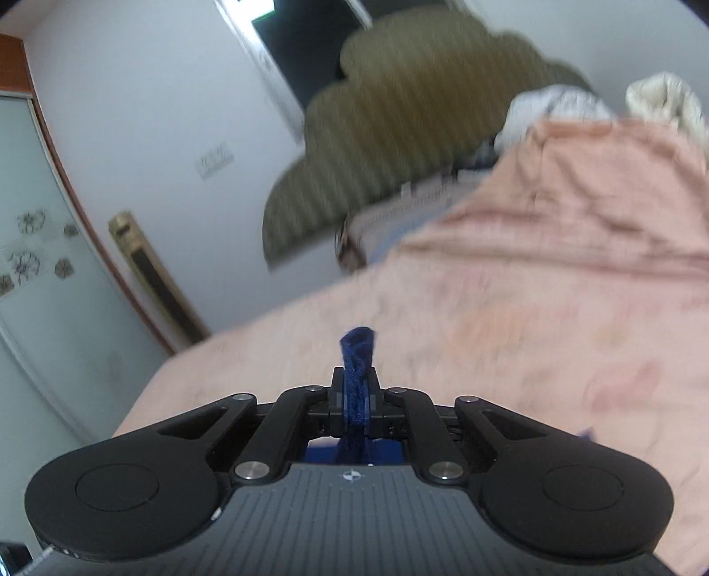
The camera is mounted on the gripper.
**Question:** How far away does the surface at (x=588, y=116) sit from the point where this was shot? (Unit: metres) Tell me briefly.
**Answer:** The range from the camera to the surface at (x=588, y=116) is 0.483 metres.

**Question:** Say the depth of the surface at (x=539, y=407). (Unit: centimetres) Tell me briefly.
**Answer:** Looking through the camera, the surface at (x=539, y=407) is about 23.5 centimetres away.

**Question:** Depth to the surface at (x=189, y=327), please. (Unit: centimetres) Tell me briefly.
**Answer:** The distance from the camera to the surface at (x=189, y=327) is 128.5 centimetres.

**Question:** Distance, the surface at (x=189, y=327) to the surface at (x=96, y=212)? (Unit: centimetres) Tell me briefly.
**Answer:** As the crow flies, the surface at (x=189, y=327) to the surface at (x=96, y=212) is 81.4 centimetres.

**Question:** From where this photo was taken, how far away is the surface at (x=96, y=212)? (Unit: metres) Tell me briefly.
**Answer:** The surface at (x=96, y=212) appears at a camera distance of 1.260 metres.

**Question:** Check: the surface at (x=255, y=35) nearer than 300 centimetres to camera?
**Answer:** Yes.

